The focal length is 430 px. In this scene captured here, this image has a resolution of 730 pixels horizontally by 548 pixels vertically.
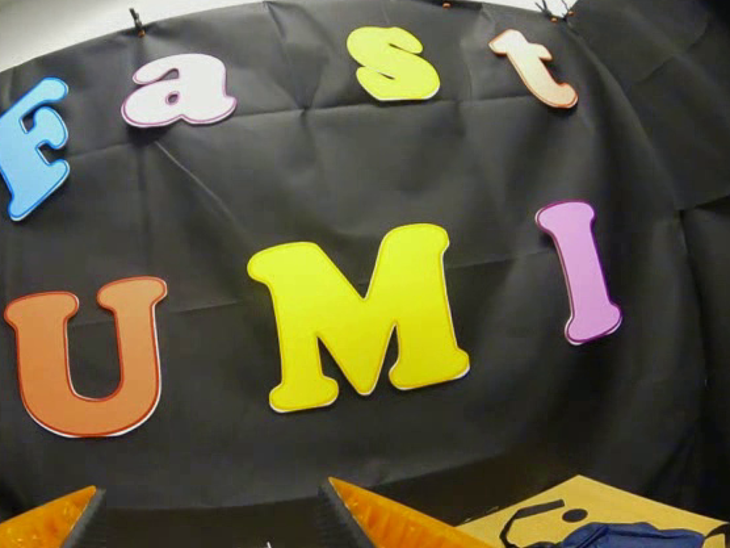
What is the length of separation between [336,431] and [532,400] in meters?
0.357

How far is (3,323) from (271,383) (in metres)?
0.485

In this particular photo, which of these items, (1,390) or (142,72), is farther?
(142,72)

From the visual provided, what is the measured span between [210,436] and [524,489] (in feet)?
2.047

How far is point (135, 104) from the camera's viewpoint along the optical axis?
66.0cm

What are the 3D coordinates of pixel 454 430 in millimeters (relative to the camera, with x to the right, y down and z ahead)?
(165, 276, 637)

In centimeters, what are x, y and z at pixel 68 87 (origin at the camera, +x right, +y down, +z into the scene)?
(-58.1, -49.3, 65.4)

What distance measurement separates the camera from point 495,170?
71.4 centimetres

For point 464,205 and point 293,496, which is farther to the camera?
point 464,205

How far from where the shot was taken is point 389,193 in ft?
2.240

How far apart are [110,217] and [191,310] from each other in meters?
0.241

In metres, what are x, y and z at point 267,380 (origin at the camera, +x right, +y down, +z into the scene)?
(-0.141, 0.180, 0.592)

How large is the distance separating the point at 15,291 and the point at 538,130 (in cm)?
102.5

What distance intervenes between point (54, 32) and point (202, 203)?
827 mm

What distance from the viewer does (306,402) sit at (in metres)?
0.597

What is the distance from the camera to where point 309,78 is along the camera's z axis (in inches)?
27.93

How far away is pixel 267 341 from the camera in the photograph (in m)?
0.604

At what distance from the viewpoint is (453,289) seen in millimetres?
669

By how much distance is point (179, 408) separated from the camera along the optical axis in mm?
549

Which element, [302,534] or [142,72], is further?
[142,72]

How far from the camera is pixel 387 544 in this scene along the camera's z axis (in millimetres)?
99
